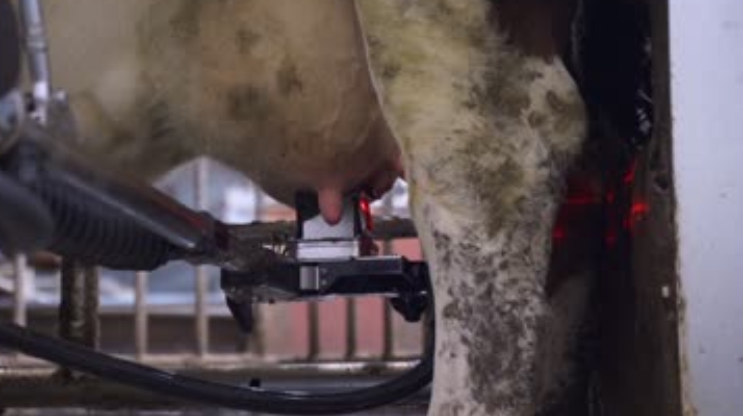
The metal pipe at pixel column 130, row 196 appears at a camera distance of 2.3 m.
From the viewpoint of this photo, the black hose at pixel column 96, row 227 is 2.2 m away.
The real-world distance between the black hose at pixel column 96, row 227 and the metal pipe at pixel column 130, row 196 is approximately 0.1 m.
